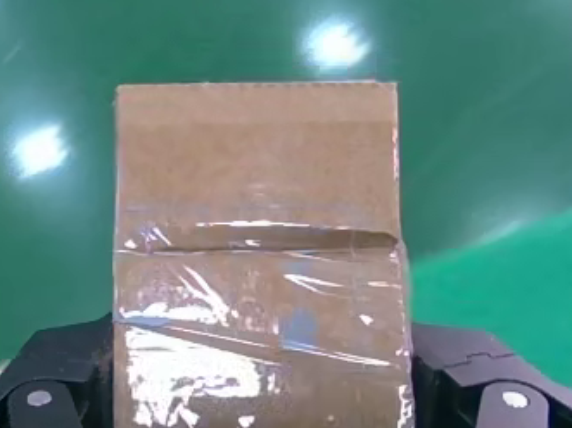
Operator: Tell me how much more distant the surface at 498,37 is than the surface at 562,256. (in inches)
Robot: Around 5.2 in.
Operator: What is the Euclidean distance between the surface at 97,252 and the surface at 486,109 (inches)?
Robot: Around 15.0 in.
Operator: Camera distance of the surface at 489,259 (inches)?
Robot: Around 25.4 in.
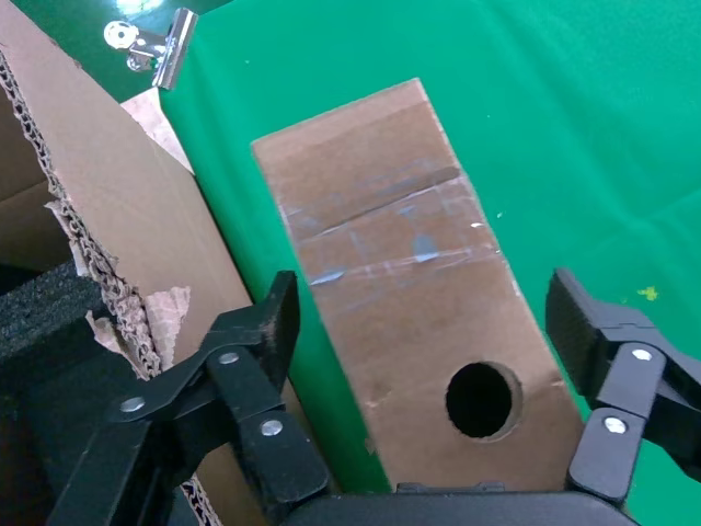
Operator: Tell me how much more distant the surface at 692,203 is than the surface at 264,432. (in inches)
Robot: Around 10.5 in.
Operator: What is the Euclidean distance between the surface at 95,36 and the surface at 264,432 (inches)?
Robot: Around 16.1 in.
Operator: Camera distance of the surface at 95,36 (inches)?
Robot: Around 15.4 in.
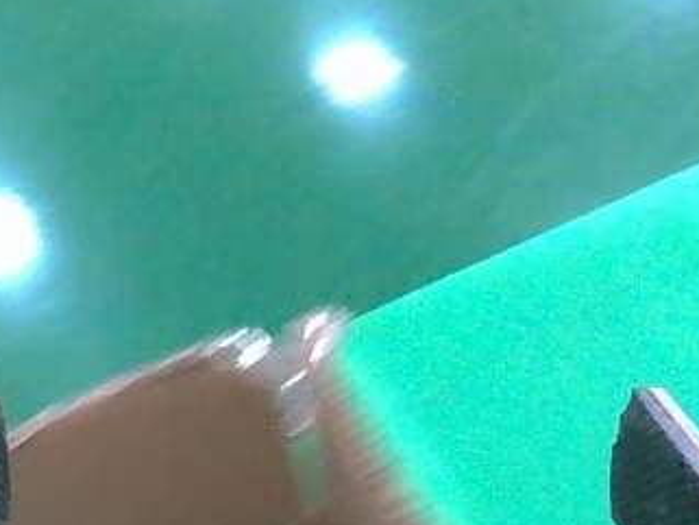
Operator: Tell me how much more distant the surface at 46,1 is than the surface at 554,194. (in inches)
Robot: Around 3.7 in.
Operator: What is the Euclidean distance between the surface at 338,460 and the blurred carton at pixel 151,491 (inches)?
Robot: Around 2.8 in.
Operator: Camera distance of the blurred carton at pixel 151,491 (inches)?
Robot: Around 12.1 in.
